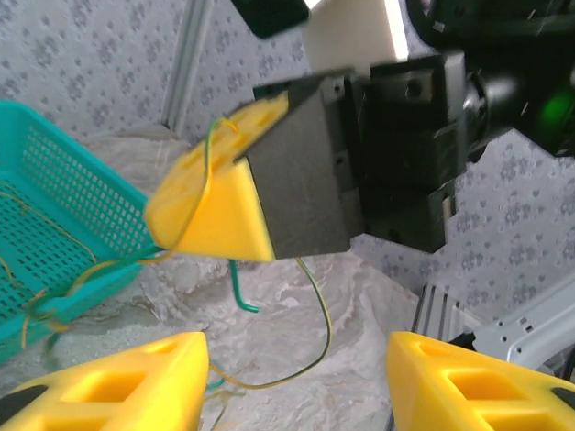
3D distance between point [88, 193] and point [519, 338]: 58 cm
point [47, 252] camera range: 47 cm
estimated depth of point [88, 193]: 51 cm
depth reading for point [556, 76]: 18 cm
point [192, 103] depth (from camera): 88 cm
